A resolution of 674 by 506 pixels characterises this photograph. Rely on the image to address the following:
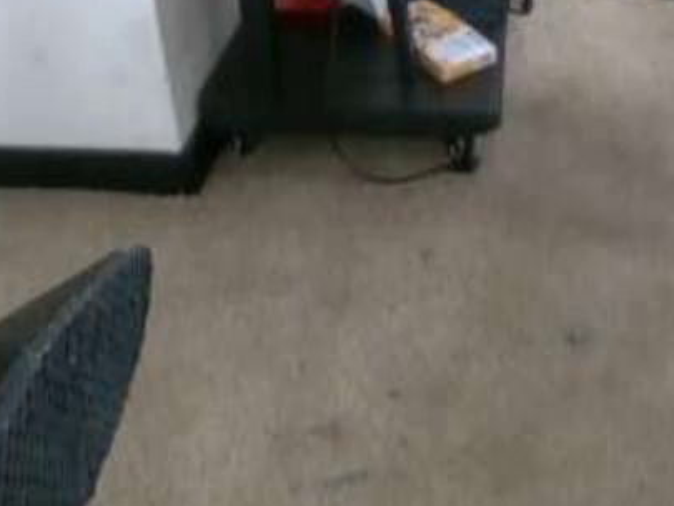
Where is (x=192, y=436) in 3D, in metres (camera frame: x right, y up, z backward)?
(-0.139, -0.137, -0.824)

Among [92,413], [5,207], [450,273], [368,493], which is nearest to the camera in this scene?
[92,413]

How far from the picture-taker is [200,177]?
1.135 meters

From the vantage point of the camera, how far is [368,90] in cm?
111.9

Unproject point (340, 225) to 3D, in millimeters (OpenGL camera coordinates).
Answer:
(9, 26, -1041)

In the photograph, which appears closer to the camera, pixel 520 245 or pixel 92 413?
pixel 92 413

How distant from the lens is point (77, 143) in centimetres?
113.1

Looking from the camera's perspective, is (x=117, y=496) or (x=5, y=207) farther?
(x=5, y=207)

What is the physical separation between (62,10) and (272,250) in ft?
1.133

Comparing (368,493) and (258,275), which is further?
(258,275)

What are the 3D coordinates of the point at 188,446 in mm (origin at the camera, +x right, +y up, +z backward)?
(-142, -143, -818)

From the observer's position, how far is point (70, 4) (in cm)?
103.6

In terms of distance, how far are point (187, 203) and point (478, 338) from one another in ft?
1.436

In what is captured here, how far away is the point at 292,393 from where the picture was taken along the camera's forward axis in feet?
2.799

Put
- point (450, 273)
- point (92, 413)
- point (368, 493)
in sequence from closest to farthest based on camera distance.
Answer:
point (92, 413) → point (368, 493) → point (450, 273)

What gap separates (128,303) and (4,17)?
1.053 m

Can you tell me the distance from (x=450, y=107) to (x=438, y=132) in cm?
3.1

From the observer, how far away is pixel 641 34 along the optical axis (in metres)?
1.337

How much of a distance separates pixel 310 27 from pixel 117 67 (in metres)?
0.316

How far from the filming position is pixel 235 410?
2.766 ft

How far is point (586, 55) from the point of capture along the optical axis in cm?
129.6

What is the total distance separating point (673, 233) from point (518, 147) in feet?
0.802

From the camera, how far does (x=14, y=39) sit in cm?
107.4
